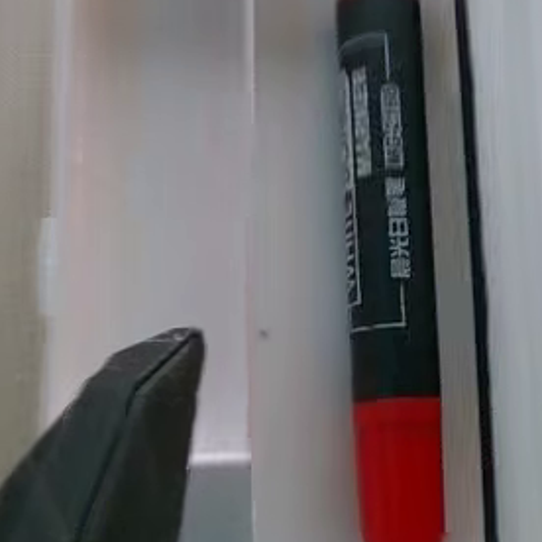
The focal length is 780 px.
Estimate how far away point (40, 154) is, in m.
0.165
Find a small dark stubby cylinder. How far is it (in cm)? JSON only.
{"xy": [391, 307], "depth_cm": 14.7}
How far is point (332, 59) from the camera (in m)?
0.171
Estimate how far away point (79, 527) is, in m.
0.079
